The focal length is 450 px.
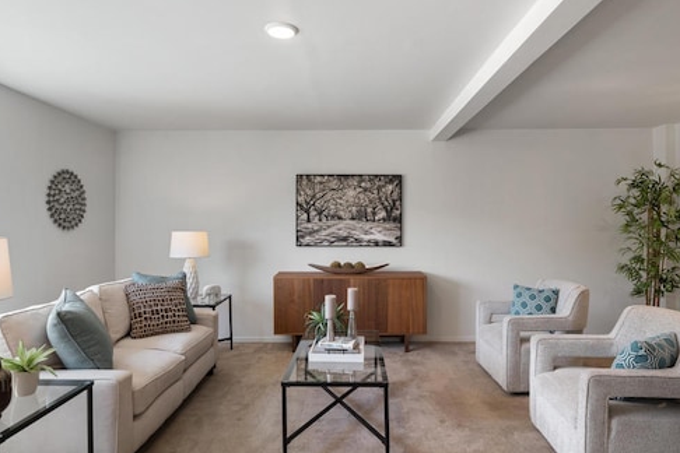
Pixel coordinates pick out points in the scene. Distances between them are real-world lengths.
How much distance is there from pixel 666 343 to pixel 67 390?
9.37 feet

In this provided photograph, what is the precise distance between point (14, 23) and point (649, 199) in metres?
5.28

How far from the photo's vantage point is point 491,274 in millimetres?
4988

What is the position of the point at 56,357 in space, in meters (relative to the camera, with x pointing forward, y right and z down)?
(2.40, -1.53, 0.71)

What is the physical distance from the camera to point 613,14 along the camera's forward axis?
2.38 metres

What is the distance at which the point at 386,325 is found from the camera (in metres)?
4.60

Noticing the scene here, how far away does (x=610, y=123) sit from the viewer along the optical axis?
4761mm

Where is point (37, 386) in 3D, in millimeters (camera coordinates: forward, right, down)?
(1951, -1334, 708)

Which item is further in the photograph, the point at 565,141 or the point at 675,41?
the point at 565,141

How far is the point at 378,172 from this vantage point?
199 inches

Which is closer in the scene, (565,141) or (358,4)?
(358,4)

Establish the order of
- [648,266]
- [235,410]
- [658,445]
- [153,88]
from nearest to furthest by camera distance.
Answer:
[658,445] < [235,410] < [153,88] < [648,266]

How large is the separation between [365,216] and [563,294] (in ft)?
7.17

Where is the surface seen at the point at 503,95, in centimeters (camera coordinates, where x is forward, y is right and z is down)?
(379, 137, -109)

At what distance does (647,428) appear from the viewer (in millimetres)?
1996

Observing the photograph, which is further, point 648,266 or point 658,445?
point 648,266

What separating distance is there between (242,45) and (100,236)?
313 centimetres

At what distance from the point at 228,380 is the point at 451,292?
260 cm

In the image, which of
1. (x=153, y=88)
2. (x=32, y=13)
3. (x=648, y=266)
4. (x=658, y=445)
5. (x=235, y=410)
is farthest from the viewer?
(x=648, y=266)

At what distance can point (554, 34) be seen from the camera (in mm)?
2309

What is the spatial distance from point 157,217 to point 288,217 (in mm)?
1505

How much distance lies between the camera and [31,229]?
12.7ft

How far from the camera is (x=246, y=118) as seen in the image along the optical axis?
456 centimetres
